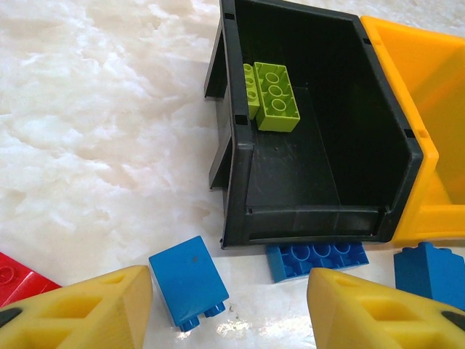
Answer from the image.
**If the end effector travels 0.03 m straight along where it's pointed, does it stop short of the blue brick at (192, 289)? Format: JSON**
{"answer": true}

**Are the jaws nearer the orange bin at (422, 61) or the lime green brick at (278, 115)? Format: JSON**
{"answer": "lime green brick"}

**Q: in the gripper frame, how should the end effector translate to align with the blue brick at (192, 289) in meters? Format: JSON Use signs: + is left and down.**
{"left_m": 0.020, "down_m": 0.049}

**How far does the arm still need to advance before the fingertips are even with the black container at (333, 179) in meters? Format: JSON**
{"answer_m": 0.152}

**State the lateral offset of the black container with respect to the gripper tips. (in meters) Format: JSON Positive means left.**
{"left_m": -0.089}

